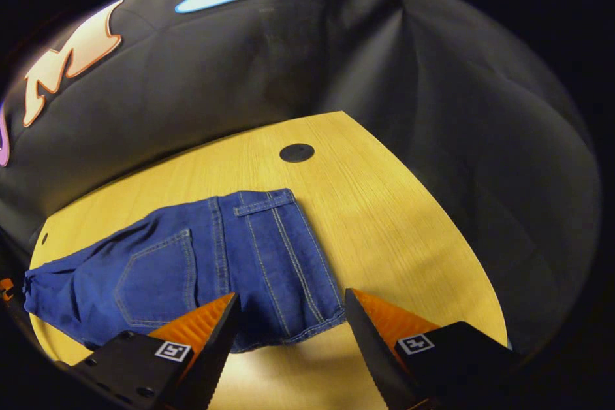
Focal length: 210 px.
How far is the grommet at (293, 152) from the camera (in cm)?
34.2
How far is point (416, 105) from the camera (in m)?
0.377
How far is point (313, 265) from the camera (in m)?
0.187
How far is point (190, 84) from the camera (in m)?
0.298
